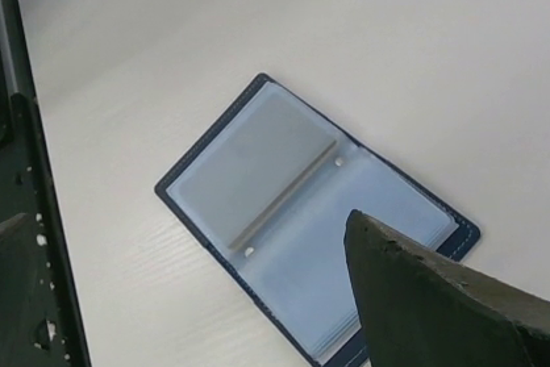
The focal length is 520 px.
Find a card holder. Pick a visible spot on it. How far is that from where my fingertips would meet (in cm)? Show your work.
Where the fingertips would meet: pixel (192, 227), depth ≈ 14.9 cm
Card holder: pixel (267, 188), depth ≈ 29.3 cm
Forward = object depth − fingertip depth = 29.3 − 14.9 = 14.4 cm
Right of the fingertips ≈ 3.9 cm
Down from the fingertips ≈ -0.2 cm
Total distance = √(forward² + right² + down²) = √(14.4² + 3.9² + (-0.2)²) = 14.9 cm
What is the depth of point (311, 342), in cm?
25.0
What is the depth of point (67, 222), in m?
0.355
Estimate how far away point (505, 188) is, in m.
0.246
